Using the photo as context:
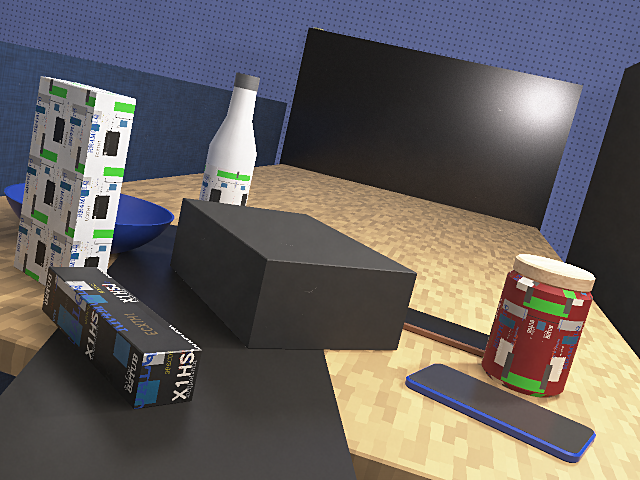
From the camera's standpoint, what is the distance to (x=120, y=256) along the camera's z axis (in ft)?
2.489

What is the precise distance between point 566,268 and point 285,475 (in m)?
0.366

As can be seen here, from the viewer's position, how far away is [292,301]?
1.909ft

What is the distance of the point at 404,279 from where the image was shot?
2.089ft

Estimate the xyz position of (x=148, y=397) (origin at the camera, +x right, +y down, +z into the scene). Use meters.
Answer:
(-0.111, 0.102, 0.433)

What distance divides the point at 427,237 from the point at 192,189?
1.651 ft

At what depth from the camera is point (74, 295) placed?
1.656 feet

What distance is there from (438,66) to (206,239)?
163.7 cm

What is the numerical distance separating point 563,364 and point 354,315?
19.9 centimetres

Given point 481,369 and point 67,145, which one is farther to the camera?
point 481,369

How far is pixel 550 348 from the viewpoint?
2.000 feet

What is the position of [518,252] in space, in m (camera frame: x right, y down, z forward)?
(0.451, 0.028, 1.515)

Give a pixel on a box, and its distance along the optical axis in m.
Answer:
(73, 177), 0.579 m

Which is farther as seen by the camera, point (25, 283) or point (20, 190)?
point (20, 190)

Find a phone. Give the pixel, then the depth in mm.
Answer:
(446,332), 736 mm

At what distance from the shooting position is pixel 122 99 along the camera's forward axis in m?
0.578

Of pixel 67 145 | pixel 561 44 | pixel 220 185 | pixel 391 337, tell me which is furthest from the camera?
pixel 561 44

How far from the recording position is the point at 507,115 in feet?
6.926

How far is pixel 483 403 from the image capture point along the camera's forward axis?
558 millimetres
